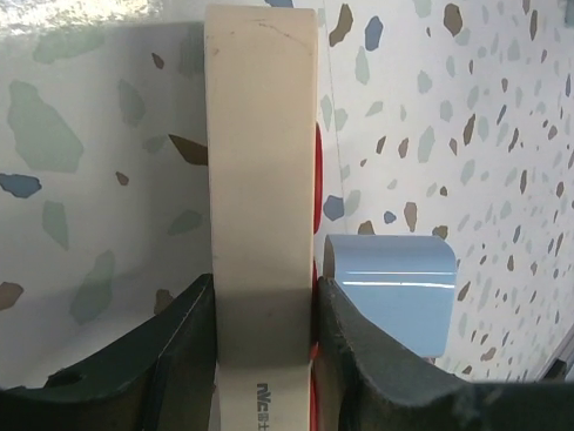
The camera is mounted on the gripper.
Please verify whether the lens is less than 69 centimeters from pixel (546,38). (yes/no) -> yes
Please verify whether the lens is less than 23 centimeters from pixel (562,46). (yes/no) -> no
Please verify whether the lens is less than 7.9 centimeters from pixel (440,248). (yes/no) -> no
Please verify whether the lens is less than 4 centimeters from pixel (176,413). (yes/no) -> no
